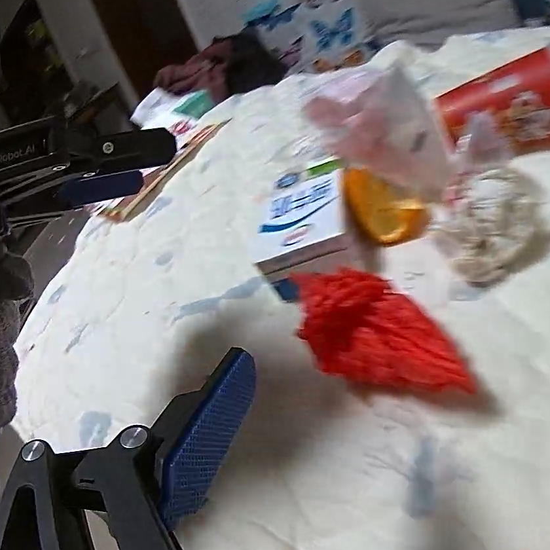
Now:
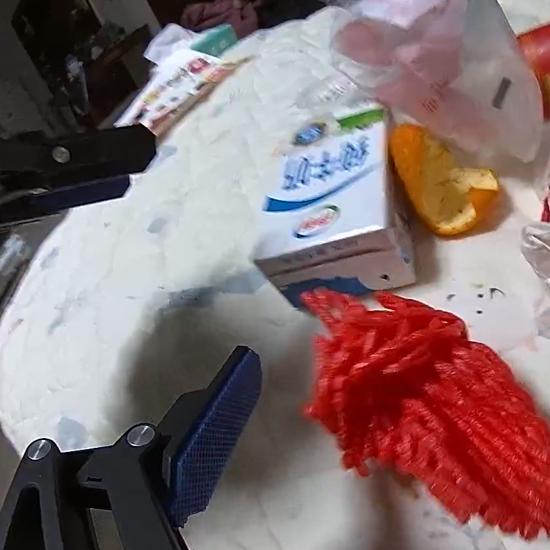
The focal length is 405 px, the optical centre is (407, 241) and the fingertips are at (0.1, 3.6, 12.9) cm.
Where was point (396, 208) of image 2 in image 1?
[351, 224]
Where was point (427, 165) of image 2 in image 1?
[373, 197]
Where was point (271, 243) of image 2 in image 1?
[265, 252]
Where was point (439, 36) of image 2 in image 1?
[373, 108]
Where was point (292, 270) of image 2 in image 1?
[282, 269]
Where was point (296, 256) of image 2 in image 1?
[284, 258]
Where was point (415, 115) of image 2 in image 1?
[360, 162]
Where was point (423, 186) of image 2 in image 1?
[370, 212]
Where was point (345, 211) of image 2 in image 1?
[317, 226]
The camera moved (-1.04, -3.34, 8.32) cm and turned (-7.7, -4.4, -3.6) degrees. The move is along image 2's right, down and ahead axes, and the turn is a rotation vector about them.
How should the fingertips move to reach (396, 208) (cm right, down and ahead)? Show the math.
Same point in image 1: (351, 224)
Lens distortion: small
With the camera's turn undone = (351, 224) rotated by (7.7, 4.4, 3.6) degrees = (385, 167)
Shift in y = 167 - 208 = -41 px
Pixels from centre = 167 - 241 = -74 px
Depth = (focal length * move down - pixels from centre * move ahead) / shift = (405 * (-3.34) - (-74) * 8.32) / (-41) = (-1352.7 - (-615.68)) / (-41) = -737.02 / (-41) = 18.0 cm
Right of the camera = (x - centre x) * depth / focal length = (396 - 407) * 18.0 / 405 = -0.5 cm
Down from the camera = (y - centre y) * depth / focal length = (208 - 241) * 18.0 / 405 = -1.5 cm
From the fingertips = (right, down, depth) - fingertips = (-0.5, -1.5, 18.0) - (0.1, 3.6, 12.9) = (-0.6, -5.1, 5.1) cm
Would closing now pinch that exact spot? no
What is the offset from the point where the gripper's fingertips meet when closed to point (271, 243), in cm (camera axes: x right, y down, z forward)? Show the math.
Same point in image 1: (265, 252)
Lens distortion: small
With the camera's turn undone = (265, 252) rotated by (7.7, 4.4, 3.6) degrees = (300, 190)
Shift in y = 190 - 243 = -53 px
Pixels from centre = 190 - 241 = -51 px
Depth = (focal length * move down - pixels from centre * move ahead) / shift = (405 * (-3.34) - (-51) * 8.32) / (-53) = (-1352.7 - (-424.32)) / (-53) = -928.38 / (-53) = 17.5 cm
Right of the camera ≈ -6.1 cm
Down from the camera ≈ 0.1 cm
From the fingertips = (right, down, depth) - fingertips = (-6.1, 0.1, 17.5) - (0.1, 3.6, 12.9) = (-6.2, -3.5, 4.6) cm
Would closing now pinch that exact spot? no
